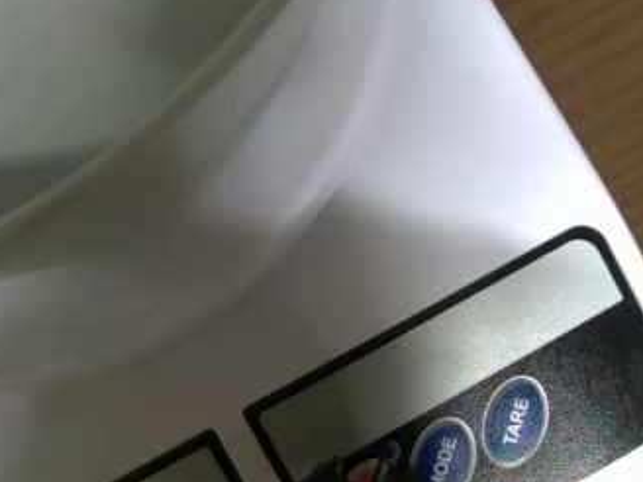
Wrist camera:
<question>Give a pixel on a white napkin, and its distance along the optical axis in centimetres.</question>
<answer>No white napkin in view.</answer>
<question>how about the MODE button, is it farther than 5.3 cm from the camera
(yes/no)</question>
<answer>Yes.</answer>
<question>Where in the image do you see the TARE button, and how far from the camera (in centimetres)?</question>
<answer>(516, 422), 10.4 cm</answer>
